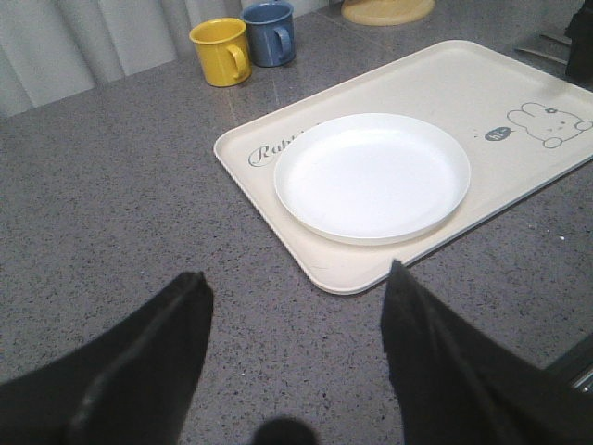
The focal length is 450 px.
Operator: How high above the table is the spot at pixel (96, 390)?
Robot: around 23.6 centimetres
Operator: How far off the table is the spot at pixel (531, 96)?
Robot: around 0.0 centimetres
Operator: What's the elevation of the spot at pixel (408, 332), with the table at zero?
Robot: around 20.6 centimetres
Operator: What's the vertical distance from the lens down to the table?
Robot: around 29.8 centimetres
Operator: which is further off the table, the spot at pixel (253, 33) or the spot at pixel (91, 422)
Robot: the spot at pixel (91, 422)
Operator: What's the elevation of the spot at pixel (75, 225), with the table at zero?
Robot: around 0.0 centimetres
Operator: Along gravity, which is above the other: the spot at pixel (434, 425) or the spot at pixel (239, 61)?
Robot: the spot at pixel (434, 425)
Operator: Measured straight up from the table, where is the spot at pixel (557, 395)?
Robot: around 22.6 centimetres
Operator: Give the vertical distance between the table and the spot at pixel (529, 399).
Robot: around 22.7 centimetres
